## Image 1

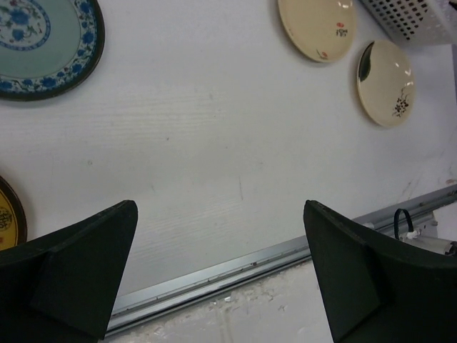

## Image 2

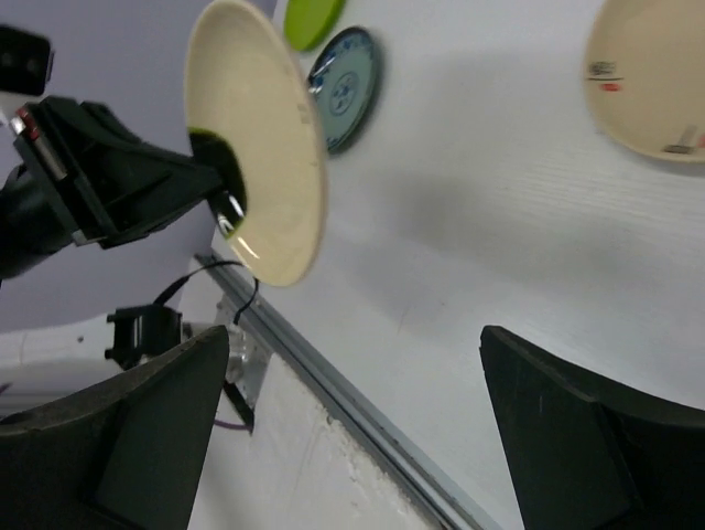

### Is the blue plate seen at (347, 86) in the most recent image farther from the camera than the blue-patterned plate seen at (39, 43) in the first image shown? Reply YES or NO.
YES.

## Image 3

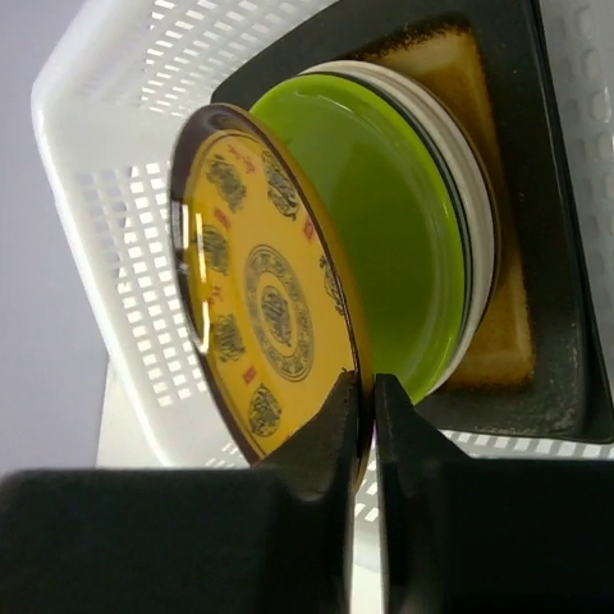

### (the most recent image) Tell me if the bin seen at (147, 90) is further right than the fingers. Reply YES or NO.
NO.

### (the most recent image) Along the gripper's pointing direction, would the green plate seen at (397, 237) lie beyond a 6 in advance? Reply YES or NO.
NO.

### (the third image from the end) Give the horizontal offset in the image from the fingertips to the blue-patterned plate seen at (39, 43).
6.9 in to the left.

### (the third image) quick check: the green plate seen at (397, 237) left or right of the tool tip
Right.

